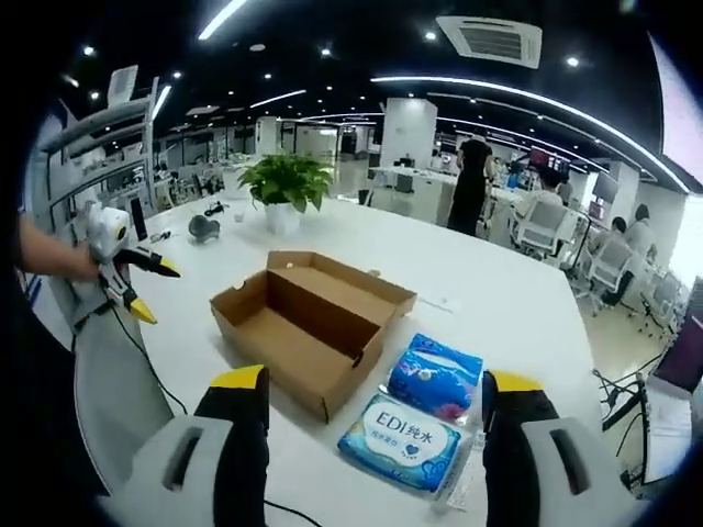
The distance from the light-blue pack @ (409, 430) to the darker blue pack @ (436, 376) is 0.10 m.
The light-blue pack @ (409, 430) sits 0.23 m from the camera.
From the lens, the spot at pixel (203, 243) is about 0.76 m away.
